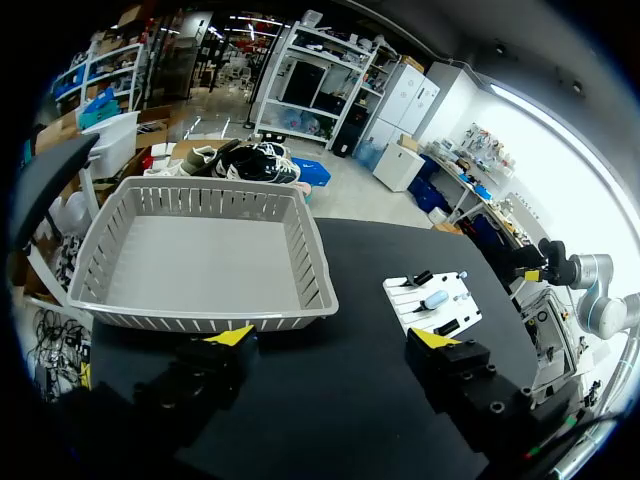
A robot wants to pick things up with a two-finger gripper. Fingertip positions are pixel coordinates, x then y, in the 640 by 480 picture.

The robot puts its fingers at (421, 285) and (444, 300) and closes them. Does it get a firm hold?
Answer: No

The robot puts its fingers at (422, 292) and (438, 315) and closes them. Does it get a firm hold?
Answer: Yes

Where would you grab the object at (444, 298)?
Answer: [[425, 294], [436, 313]]

